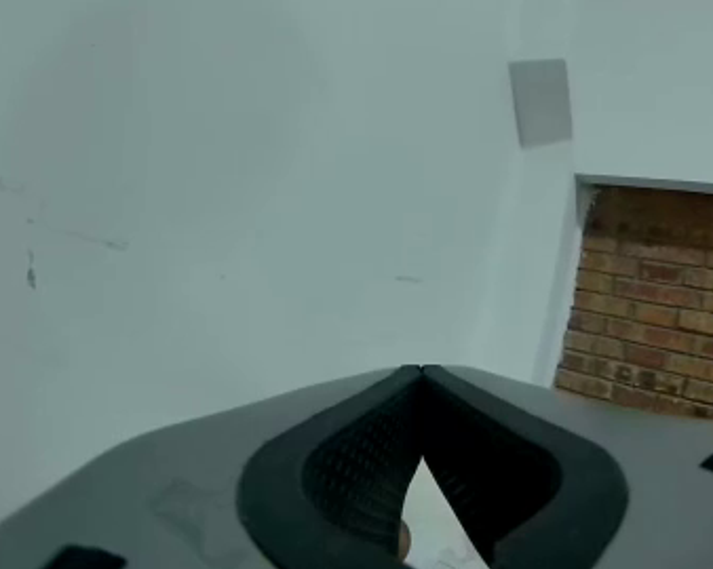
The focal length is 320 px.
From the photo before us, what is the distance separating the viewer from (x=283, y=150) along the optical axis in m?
0.312

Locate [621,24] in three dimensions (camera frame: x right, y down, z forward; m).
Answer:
(0.727, -0.702, 0.503)

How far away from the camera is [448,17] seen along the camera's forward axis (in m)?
0.414

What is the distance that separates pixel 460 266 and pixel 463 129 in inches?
10.73

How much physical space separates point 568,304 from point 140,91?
3.246 ft

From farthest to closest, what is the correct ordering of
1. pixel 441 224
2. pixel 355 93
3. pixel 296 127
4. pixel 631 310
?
pixel 631 310 > pixel 441 224 > pixel 355 93 > pixel 296 127

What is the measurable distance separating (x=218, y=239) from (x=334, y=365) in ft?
0.762

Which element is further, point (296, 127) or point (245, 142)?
point (296, 127)

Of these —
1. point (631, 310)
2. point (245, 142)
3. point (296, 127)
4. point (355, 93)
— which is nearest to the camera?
point (245, 142)

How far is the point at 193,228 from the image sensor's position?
277mm

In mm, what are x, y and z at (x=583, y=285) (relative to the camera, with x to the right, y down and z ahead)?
(630, 28, 768)

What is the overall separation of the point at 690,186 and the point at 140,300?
3.315 ft

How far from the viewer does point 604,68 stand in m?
0.560

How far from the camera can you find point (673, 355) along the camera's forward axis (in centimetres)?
58.7

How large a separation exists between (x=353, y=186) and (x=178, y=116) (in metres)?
0.215

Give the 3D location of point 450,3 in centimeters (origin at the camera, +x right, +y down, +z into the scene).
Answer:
(15.2, -49.6, 40.8)

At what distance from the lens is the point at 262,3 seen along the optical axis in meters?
0.237

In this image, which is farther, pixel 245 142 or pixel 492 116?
pixel 492 116

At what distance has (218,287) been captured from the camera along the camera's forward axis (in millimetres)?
309

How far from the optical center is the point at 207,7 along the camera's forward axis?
0.690 feet

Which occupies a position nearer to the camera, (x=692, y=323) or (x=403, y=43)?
(x=403, y=43)

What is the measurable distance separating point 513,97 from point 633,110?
322 millimetres

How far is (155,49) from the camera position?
0.201m
